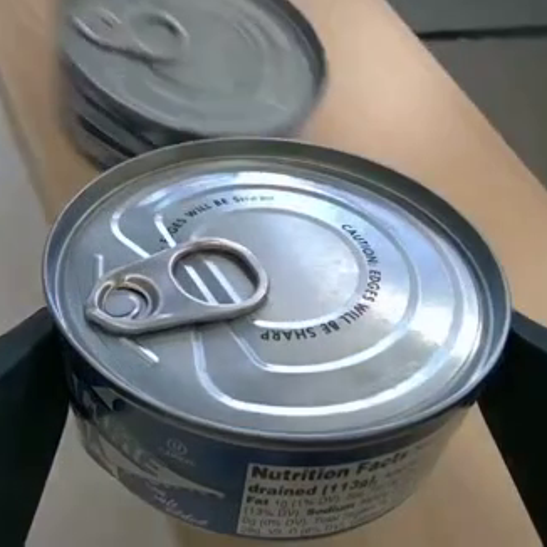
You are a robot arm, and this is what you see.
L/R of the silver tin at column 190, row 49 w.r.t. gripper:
left
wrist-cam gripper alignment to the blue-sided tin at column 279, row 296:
left by 0.002 metres, then up by 0.014 metres
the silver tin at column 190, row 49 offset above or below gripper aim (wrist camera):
up by 0.053 metres
